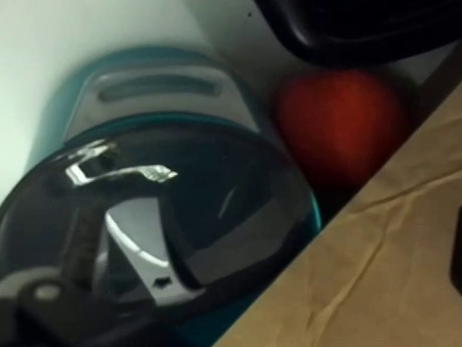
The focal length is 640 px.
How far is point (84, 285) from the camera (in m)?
0.125
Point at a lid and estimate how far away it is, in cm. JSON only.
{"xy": [198, 195], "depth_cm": 19.6}
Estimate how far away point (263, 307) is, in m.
0.229
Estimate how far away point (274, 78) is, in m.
0.283
